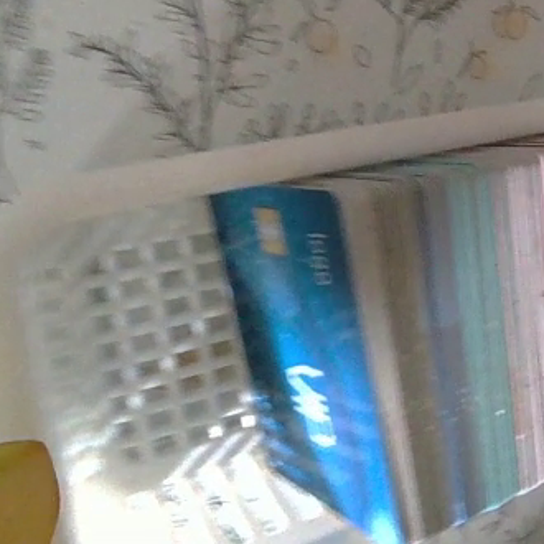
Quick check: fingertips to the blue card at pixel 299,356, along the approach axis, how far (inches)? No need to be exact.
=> 2
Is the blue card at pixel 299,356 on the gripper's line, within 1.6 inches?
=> yes
